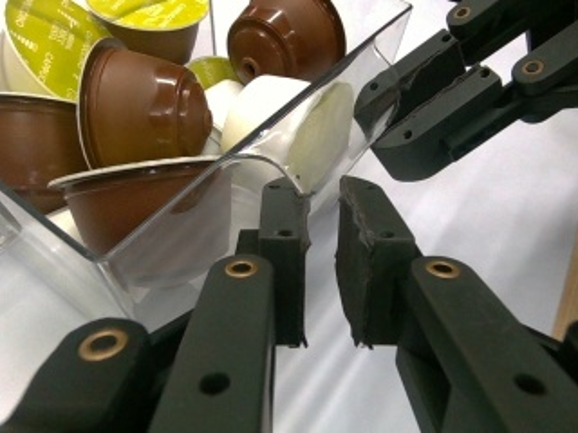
Where along the depth axis is pixel [246, 119], counting from the camera?
Answer: approximately 12.5 cm
Out of pixel [116, 141] and pixel [116, 213], which one is the farther away?
Answer: pixel [116, 141]
Tell me how far into the scene pixel [174, 107] sits, measured from the camera.
Answer: approximately 12.1 cm
